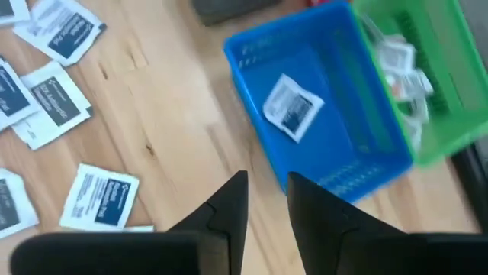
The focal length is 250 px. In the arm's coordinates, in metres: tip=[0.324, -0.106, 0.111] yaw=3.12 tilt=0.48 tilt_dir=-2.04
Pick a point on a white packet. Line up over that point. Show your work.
White packet: at (66, 110)
Spot straight below the gripper: (225, 167)
Gap right in the picture ≈ -0.133 m
Gap up in the picture ≈ 0.046 m
Picture right, in the arm's axes = (cos(yaw), sin(yaw)) = (cos(3.12), sin(3.12)) = (-1.000, 0.022)
Picture up, in the arm's axes = (-sin(yaw), cos(yaw)) = (-0.022, -1.000)
Move = gap right · picture right + gap up · picture up = -0.133 · (-1.000, 0.022) + 0.046 · (-0.022, -1.000) = (0.132, -0.049) m
Goal = tip + move = (0.324, -0.106) + (0.132, -0.049) = (0.456, -0.155) m
Length of the move = √(0.132² + (-0.049)²) = 0.141 m
Lined up before moving (within 0.02 m)? 0.141 ≥ 0.02, so no
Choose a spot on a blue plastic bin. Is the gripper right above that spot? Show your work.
Blue plastic bin: at (349, 155)
Spot straight below the gripper: (225, 167)
Gap right in the picture ≈ 0.127 m
Gap up in the picture ≈ 0.012 m
Picture right, in the arm's axes = (cos(yaw), sin(yaw)) = (cos(3.12), sin(3.12)) = (-1.000, 0.022)
Picture up, in the arm's axes = (-sin(yaw), cos(yaw)) = (-0.022, -1.000)
Move = gap right · picture right + gap up · picture up = 0.127 · (-1.000, 0.022) + 0.012 · (-0.022, -1.000) = (-0.127, -0.009) m
Goal = tip + move = (0.324, -0.106) + (-0.127, -0.009) = (0.197, -0.115) m
Length of the move = √((-0.127)² + (-0.009)²) = 0.127 m
Lined up (within 0.02 m)? 0.127 ≥ 0.02, so no
